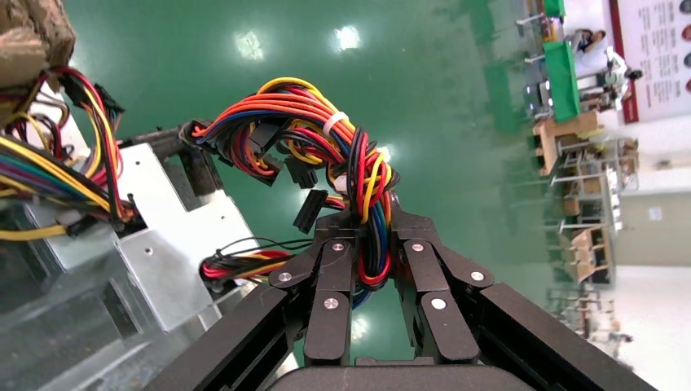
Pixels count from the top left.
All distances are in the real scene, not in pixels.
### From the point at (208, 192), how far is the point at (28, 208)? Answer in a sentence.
The distance is about 14.3 cm.

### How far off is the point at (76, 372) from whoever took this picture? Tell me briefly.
33.8 cm from the camera.

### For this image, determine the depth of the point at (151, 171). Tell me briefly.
About 31.0 cm.

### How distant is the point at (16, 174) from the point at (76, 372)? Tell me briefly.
Roughly 20.9 cm.

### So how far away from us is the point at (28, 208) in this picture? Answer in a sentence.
I'd say 28.3 cm.

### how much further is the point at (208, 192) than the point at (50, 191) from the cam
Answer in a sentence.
The point at (208, 192) sits 11.9 cm further back.

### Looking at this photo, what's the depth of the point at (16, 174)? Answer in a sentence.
That's 24.4 cm.

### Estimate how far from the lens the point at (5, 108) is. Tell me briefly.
23.8 cm or so.

